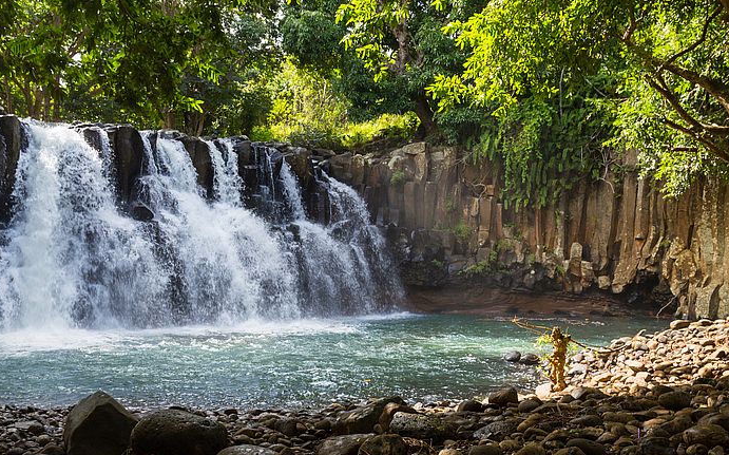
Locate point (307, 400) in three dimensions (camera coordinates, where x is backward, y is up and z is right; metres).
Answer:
(-7.55, -1.99, -0.66)

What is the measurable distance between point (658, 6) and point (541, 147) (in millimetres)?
10743

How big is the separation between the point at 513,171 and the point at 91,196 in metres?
11.9

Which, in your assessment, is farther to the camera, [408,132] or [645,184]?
[408,132]

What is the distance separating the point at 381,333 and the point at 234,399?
23.5 feet

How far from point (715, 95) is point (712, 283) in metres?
7.95

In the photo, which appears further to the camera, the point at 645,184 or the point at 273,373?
the point at 645,184

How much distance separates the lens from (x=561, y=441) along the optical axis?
4.16 m

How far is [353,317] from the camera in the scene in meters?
18.4

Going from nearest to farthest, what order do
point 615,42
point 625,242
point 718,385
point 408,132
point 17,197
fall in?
point 718,385 < point 615,42 < point 17,197 < point 625,242 < point 408,132

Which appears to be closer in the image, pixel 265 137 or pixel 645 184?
pixel 645 184

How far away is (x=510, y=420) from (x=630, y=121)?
9.33 meters

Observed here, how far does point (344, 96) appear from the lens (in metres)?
23.6

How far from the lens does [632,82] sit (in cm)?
1165

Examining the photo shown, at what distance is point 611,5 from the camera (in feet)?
25.7

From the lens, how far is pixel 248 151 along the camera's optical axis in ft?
64.0

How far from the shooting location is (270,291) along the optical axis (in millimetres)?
17059

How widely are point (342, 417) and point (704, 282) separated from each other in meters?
13.2

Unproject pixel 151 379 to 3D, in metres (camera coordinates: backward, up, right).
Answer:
(-8.72, -2.05, -2.87)

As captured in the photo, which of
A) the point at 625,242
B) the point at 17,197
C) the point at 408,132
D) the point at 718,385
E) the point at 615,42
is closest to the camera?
the point at 718,385

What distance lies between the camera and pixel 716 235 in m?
15.3

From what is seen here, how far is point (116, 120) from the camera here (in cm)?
2597

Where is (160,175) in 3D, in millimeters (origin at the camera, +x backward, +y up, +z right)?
(-17447, 1399, -5515)
